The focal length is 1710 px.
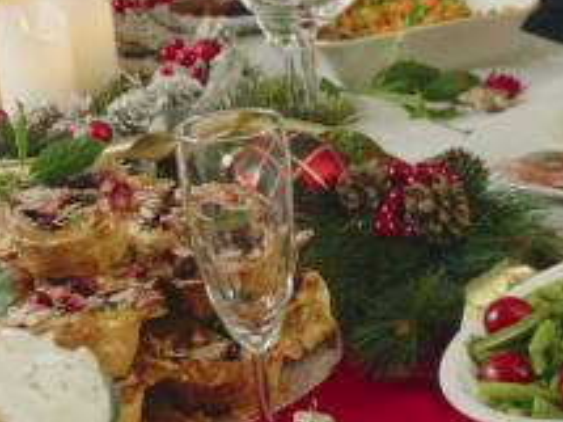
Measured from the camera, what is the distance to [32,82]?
1491 millimetres

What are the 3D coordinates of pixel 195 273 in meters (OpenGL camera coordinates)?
(-0.05, -0.04, -1.08)

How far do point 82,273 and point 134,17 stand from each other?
766mm

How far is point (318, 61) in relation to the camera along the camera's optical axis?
174 cm

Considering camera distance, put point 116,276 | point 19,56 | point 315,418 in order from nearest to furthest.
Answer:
point 315,418, point 116,276, point 19,56

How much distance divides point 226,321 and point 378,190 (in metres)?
0.27

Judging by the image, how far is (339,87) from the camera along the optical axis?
1.71m

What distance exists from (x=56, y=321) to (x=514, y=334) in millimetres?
285

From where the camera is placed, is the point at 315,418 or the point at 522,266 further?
the point at 522,266

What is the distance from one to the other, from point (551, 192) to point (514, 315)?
0.30m

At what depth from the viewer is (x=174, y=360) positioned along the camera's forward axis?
1053 millimetres

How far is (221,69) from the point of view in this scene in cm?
154

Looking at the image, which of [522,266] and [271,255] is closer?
[271,255]

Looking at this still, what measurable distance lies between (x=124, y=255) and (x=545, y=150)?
0.51 m

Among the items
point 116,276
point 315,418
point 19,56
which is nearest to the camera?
point 315,418

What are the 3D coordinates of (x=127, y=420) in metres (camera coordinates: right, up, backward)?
(-0.09, -0.12, -1.02)

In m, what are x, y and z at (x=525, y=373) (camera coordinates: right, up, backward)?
(0.15, -0.10, -1.04)

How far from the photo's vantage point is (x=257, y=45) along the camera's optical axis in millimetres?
1918

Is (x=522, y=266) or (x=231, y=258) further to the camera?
(x=522, y=266)

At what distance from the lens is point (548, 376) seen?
105 cm

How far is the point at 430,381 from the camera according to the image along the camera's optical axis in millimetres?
1120

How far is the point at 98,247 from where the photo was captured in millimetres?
1094

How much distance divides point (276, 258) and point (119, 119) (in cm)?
53
